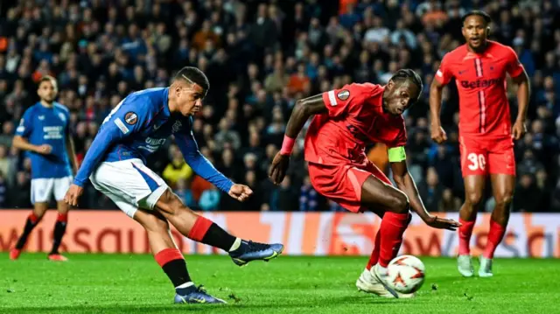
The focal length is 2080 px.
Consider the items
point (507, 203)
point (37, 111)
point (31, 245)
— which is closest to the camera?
point (507, 203)

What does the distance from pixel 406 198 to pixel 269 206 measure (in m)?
18.6

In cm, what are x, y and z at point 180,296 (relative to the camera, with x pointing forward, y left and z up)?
(1608, 77, -108)

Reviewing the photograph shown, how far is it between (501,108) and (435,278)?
1905mm

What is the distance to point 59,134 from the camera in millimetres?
28234

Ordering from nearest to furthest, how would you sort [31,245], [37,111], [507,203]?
[507,203], [37,111], [31,245]

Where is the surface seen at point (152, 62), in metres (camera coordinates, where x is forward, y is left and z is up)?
(41.69, 2.56, 1.90)

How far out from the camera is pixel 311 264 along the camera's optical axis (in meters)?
27.2

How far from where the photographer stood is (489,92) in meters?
21.4

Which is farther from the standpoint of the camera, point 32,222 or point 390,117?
point 32,222

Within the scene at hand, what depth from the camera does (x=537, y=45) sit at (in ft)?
129

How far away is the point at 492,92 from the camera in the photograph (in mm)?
21437

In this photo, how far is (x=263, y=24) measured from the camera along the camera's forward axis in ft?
140

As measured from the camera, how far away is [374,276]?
17.6 m

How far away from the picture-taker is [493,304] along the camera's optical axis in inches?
624

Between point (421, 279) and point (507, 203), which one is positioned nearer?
point (421, 279)

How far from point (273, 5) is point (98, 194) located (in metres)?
8.07

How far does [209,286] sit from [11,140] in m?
19.0

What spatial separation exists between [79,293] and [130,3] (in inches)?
1121

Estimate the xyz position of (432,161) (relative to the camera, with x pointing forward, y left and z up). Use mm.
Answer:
(35187, -2589, -74)

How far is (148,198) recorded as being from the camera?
1595cm

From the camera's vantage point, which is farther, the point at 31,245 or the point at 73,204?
the point at 31,245

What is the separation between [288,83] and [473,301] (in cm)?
2359
